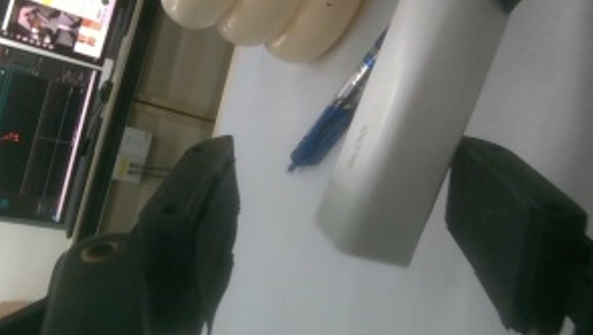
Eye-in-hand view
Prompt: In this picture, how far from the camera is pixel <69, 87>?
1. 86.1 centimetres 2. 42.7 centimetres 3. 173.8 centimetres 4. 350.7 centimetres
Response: 3

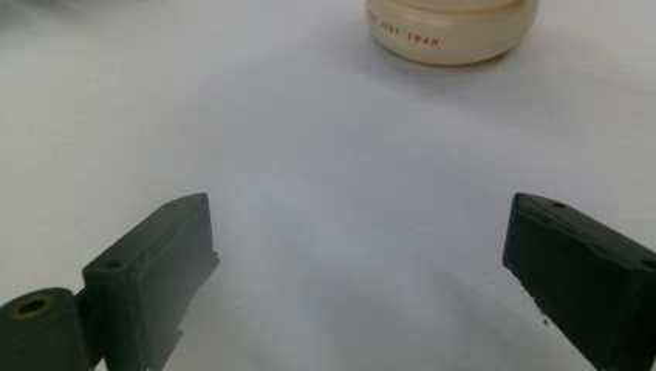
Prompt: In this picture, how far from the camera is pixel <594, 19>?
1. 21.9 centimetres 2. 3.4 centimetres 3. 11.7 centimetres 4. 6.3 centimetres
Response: 1

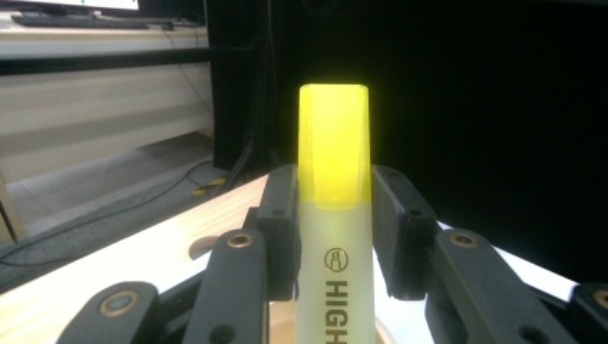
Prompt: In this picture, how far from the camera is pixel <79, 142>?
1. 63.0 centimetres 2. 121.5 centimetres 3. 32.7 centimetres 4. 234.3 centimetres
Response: 2

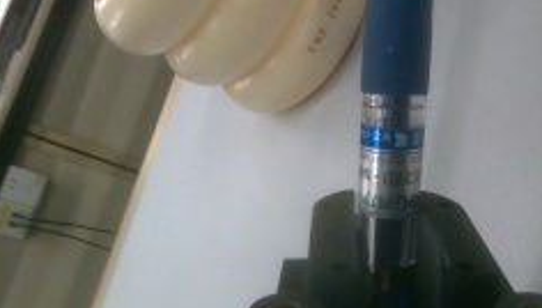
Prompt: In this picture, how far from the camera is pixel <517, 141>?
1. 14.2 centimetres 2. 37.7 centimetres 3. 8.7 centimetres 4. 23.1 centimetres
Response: 1

